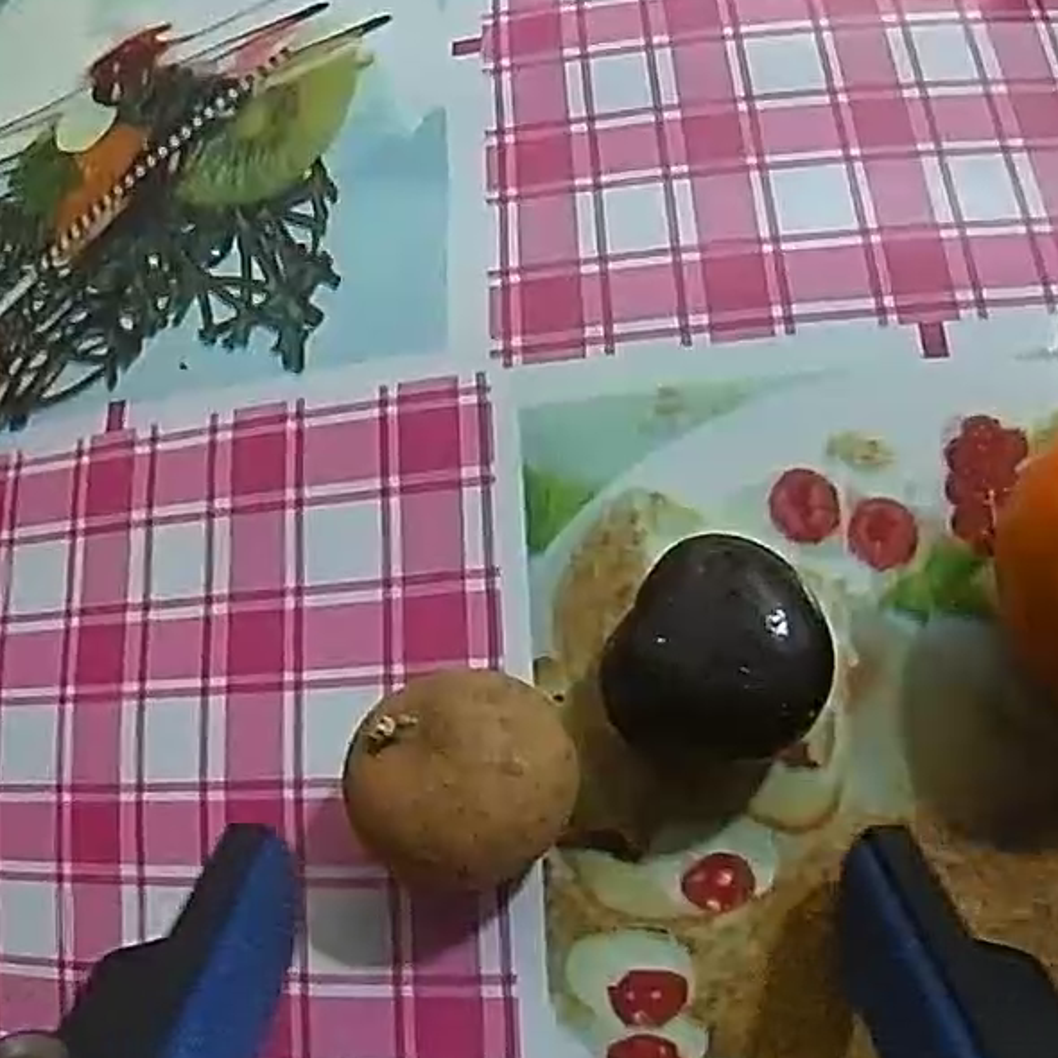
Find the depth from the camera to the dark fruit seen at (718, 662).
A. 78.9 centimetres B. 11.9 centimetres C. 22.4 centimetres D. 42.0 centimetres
B.
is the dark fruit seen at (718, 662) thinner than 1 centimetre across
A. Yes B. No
B.
